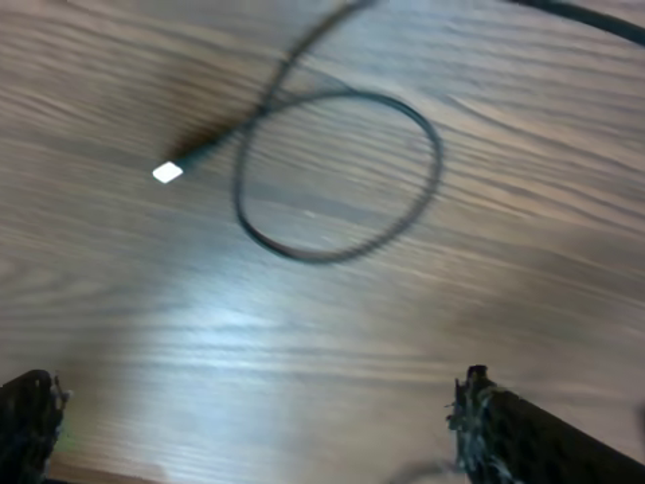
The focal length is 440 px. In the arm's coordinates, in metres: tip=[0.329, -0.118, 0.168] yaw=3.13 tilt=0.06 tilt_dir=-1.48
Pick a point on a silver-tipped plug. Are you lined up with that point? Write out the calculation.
Silver-tipped plug: at (168, 171)
Spot straight below the gripper: (263, 183)
Offset right in the image ≈ -0.055 m
Offset up in the image ≈ 0.007 m
Image right, in the arm's axes = (cos(yaw), sin(yaw)) = (cos(3.13), sin(3.13)) = (-1.000, 0.012)
Image up, in the arm's axes = (-sin(yaw), cos(yaw)) = (-0.012, -1.000)
Move = offset right × image right + offset up × image up = -0.055 × (-1.000, 0.012) + 0.007 × (-0.012, -1.000) = (0.055, -0.008) m
Goal = tip + move = (0.329, -0.118) + (0.055, -0.008) = (0.384, -0.126) m
Length of the move = √(0.055² + (-0.008)²) = 0.056 m
Lined up (within 0.02 m)? 0.056 ≥ 0.02, so no
